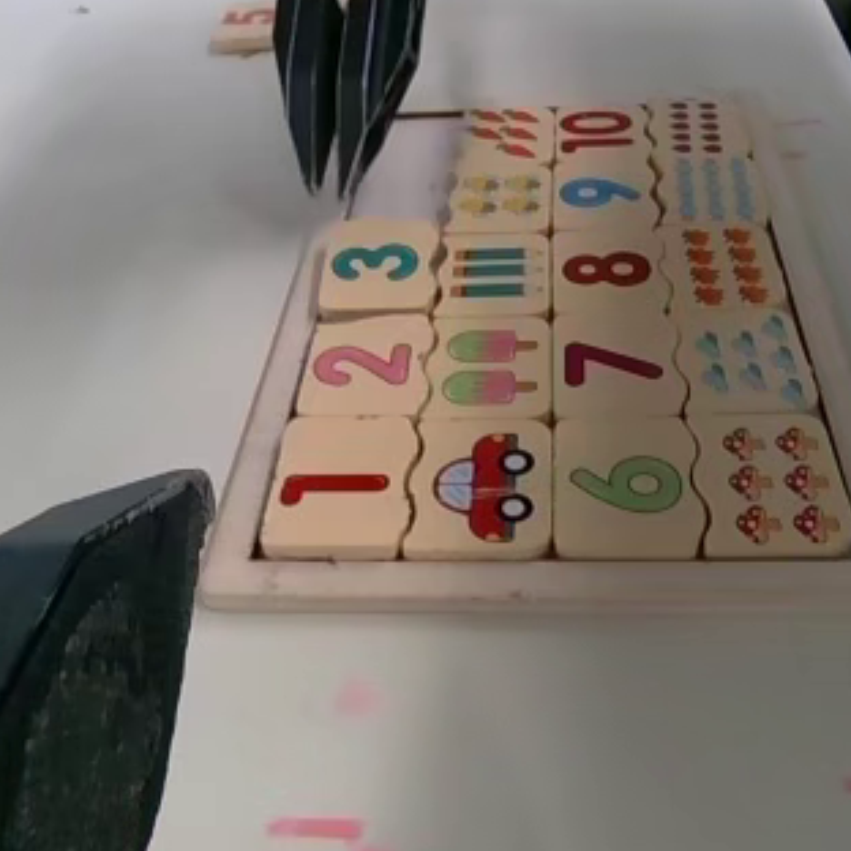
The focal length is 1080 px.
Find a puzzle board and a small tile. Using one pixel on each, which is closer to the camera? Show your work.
Puzzle board: at (560, 388), depth: about 23.5 cm
Small tile: at (625, 497), depth: about 20.9 cm
Comparison: 20.9 < 23.5
Closer: small tile
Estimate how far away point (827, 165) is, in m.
0.308
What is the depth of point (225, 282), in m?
0.280
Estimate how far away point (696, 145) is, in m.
0.311
